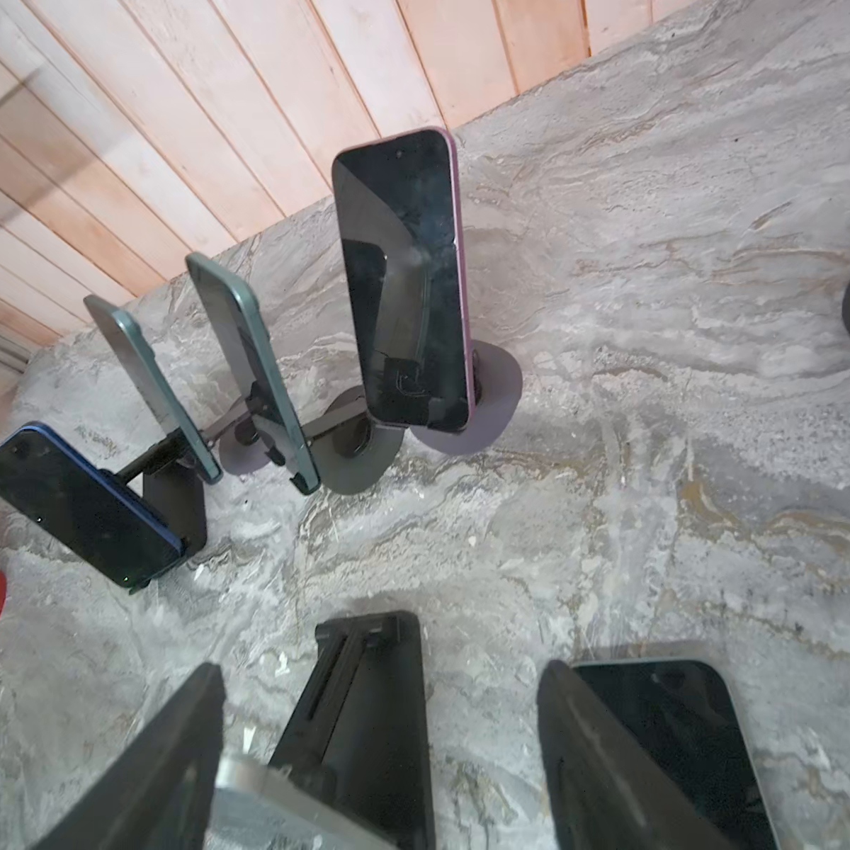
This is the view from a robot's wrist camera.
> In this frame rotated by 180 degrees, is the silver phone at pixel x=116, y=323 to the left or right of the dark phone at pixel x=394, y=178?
right
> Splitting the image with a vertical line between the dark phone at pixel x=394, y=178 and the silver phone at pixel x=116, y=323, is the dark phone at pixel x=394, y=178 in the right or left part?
right
